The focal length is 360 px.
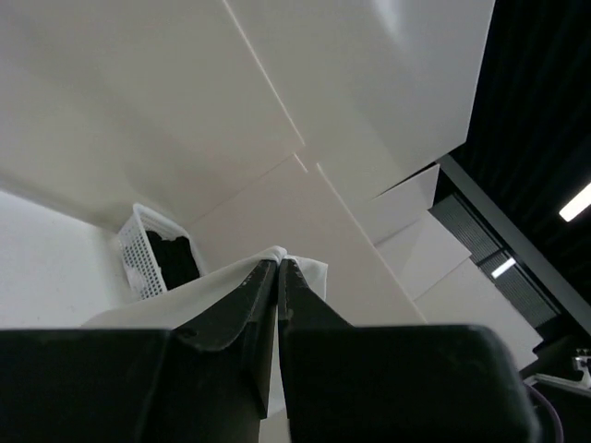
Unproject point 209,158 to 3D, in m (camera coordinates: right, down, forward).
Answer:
(-0.199, -0.171, 0.900)

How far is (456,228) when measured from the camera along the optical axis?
4.104 meters

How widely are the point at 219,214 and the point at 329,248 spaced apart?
1.185 ft

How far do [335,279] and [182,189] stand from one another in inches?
18.25

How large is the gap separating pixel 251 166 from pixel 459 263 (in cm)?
150.2

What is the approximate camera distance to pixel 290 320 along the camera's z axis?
82 mm

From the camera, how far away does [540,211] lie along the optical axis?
140.78 inches

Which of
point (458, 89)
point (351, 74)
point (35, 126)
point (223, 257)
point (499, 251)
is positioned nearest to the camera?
point (35, 126)

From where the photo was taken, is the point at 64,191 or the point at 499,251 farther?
the point at 499,251

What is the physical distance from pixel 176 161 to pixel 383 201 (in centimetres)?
106.5

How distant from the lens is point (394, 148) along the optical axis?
1300 mm

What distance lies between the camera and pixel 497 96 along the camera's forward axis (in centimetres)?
310.3

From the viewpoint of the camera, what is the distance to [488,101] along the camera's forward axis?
10.590 ft

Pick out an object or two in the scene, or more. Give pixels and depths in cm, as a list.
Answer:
- white cloth [189,294]: 17.6 cm

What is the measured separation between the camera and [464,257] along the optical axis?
2.006 meters

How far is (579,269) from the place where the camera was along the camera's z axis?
3.574 meters

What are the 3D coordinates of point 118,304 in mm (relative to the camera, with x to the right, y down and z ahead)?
(-369, 168, 777)

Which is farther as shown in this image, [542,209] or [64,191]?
[542,209]
